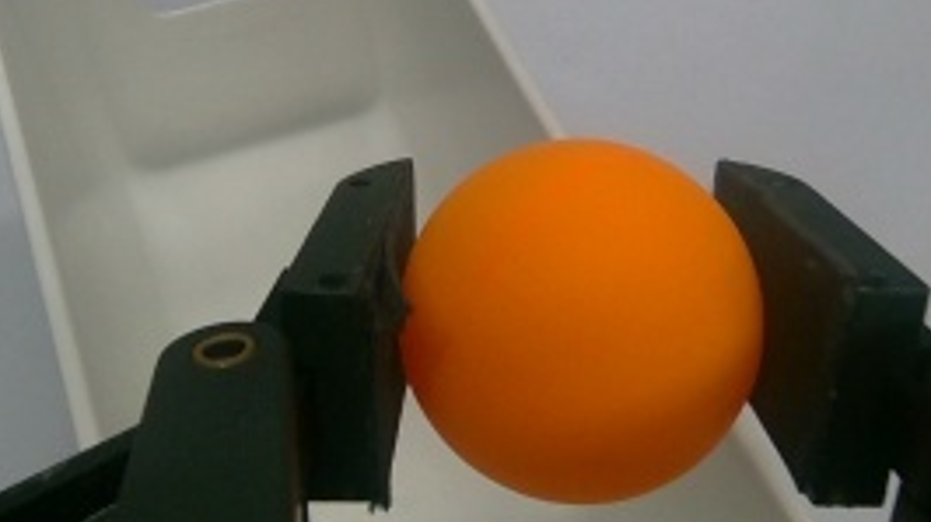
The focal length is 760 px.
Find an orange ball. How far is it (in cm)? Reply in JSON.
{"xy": [582, 341], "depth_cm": 8.1}
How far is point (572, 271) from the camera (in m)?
0.083
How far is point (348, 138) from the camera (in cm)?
26.1
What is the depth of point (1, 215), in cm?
24.6
